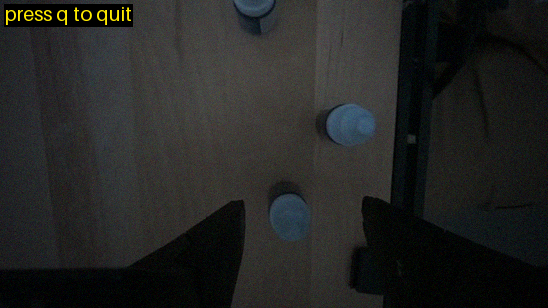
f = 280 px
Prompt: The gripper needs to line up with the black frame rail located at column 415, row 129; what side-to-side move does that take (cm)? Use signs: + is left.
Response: -6.7

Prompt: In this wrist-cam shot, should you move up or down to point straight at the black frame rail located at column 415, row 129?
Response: up

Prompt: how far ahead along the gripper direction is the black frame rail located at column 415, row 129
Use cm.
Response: 5.5

